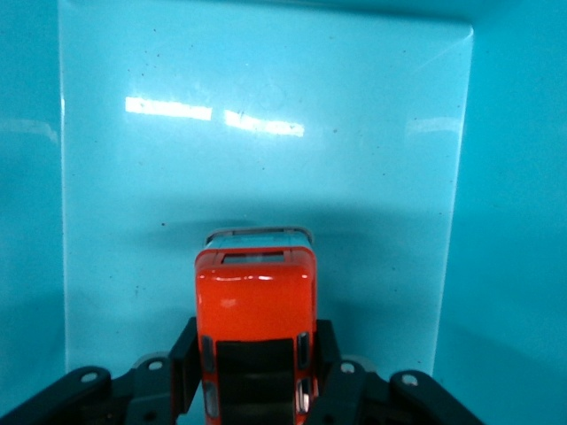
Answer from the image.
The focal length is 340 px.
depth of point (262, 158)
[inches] 7.3 in.
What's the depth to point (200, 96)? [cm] 18.0 cm.
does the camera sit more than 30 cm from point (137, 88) No.
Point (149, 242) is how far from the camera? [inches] 7.4 in.
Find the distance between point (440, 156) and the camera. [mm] 192 mm.
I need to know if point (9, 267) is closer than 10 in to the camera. Yes.
